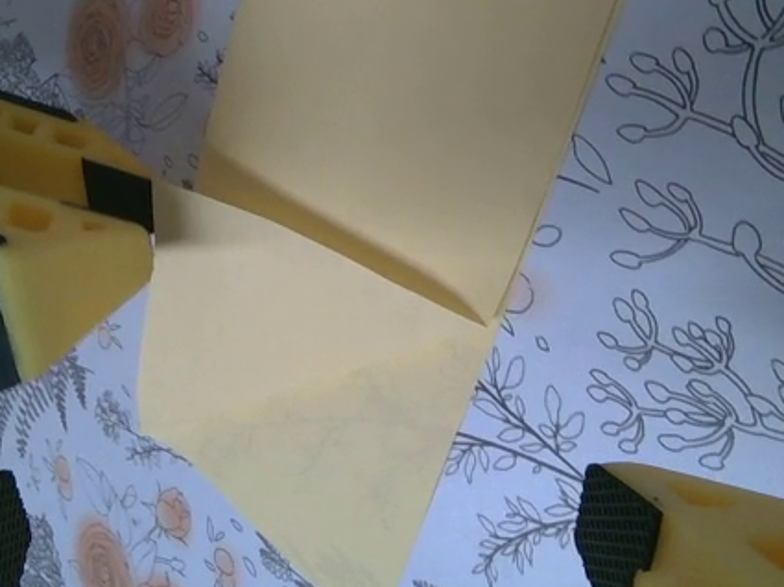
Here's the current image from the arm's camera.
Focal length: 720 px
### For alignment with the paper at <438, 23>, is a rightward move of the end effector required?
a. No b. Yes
b

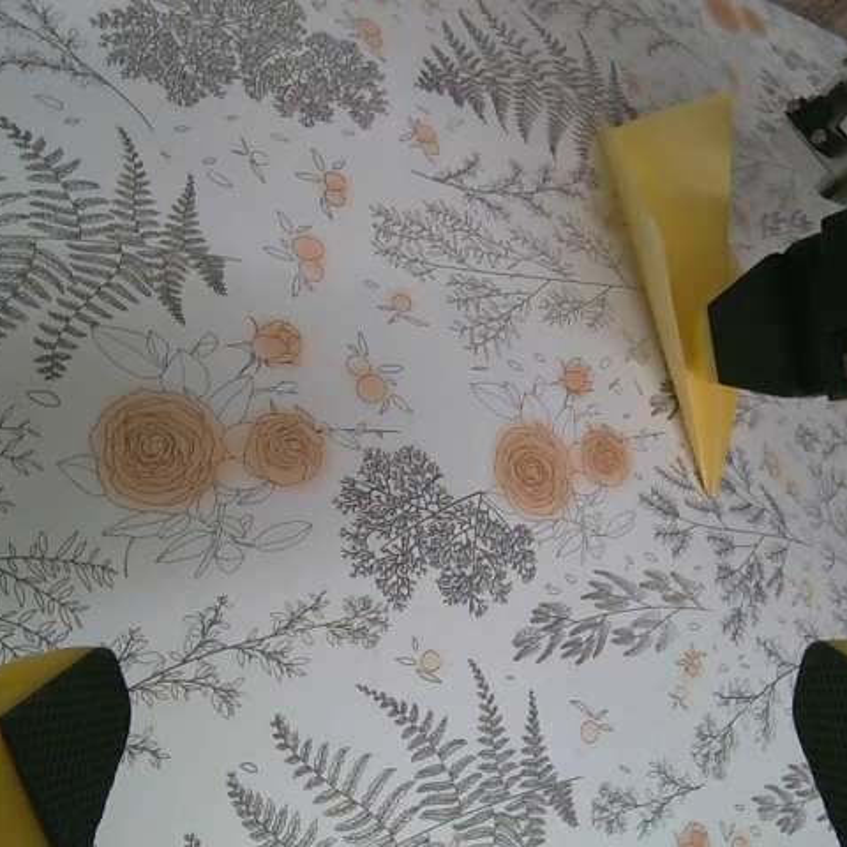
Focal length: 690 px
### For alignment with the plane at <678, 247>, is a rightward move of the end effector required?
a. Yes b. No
a

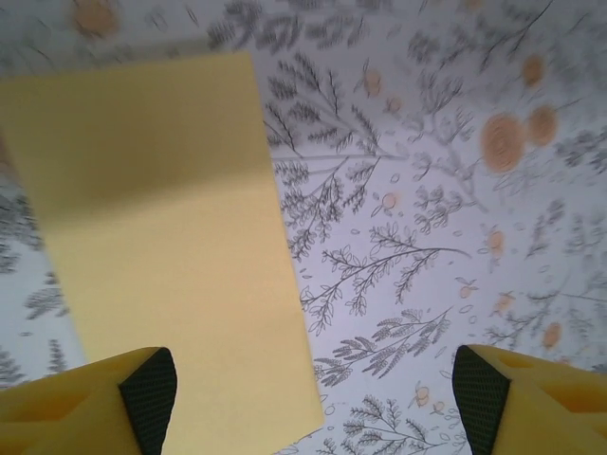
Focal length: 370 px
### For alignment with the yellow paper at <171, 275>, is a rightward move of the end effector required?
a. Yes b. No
b

